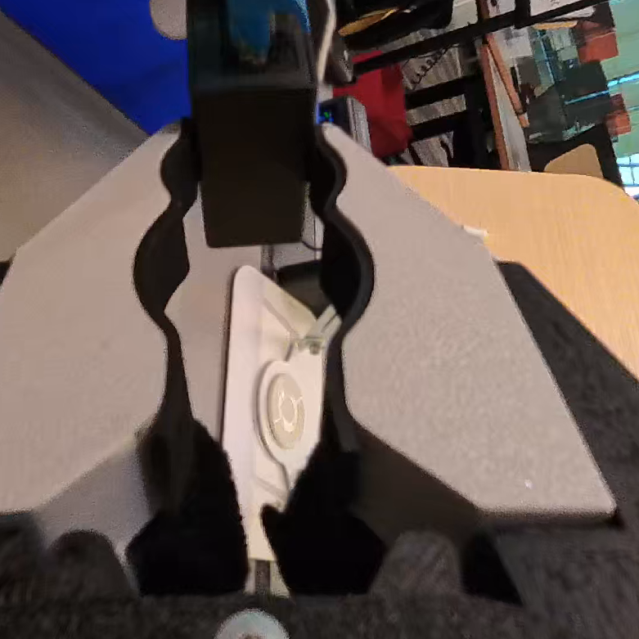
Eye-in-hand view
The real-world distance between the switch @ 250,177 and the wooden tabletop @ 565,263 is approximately 43.1 cm.
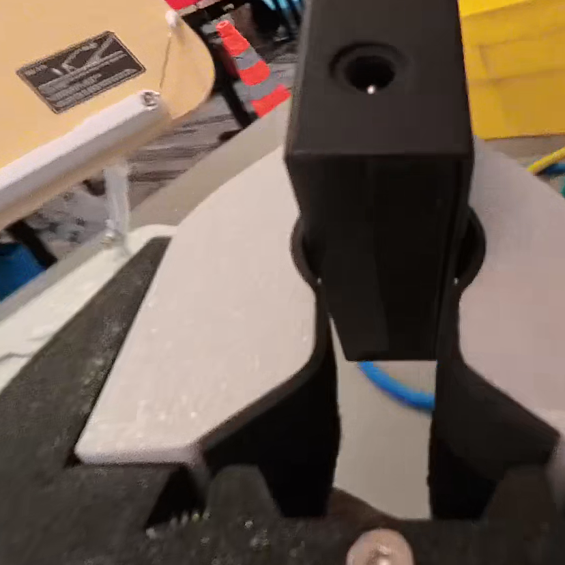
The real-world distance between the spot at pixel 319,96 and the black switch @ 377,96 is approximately 0.8 cm.
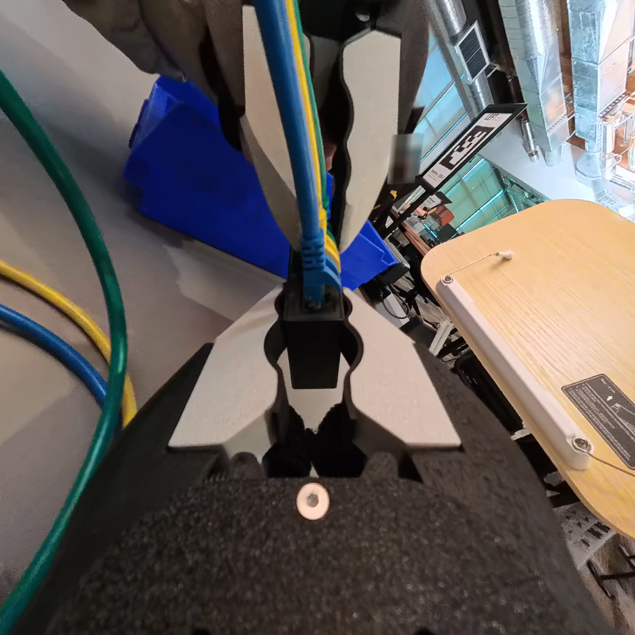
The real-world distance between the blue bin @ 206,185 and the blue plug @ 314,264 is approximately 18.1 cm.
